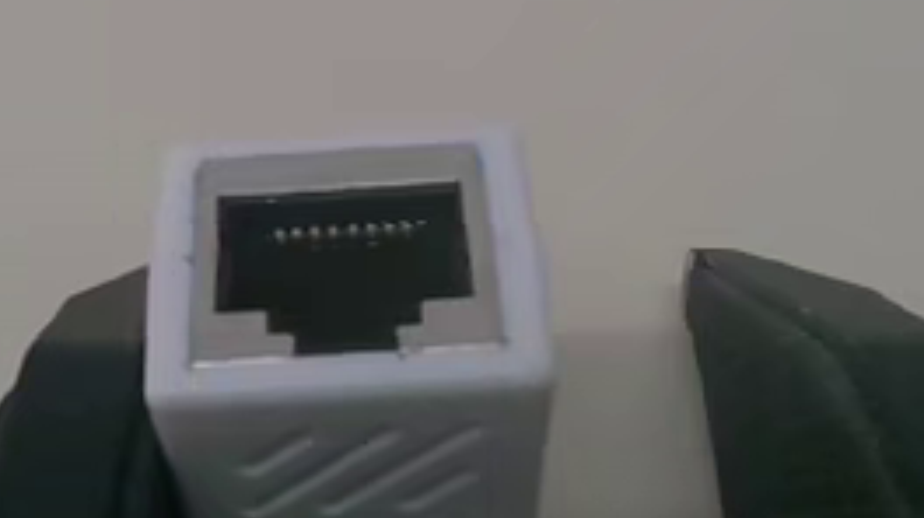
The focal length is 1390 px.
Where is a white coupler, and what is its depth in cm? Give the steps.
Pixel: (348, 379)
Edges: (153, 414), (551, 395)
Span in pixels = √((551 - 153)² + (414 - 395)²) = 398 px
Actual span ≈ 2.1 cm
Depth = focal length × actual span / span in pixels = 1390 × 2.1 / 398 = 7.3 cm
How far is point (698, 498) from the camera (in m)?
0.10
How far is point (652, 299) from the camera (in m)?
0.10
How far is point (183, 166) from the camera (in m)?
0.08
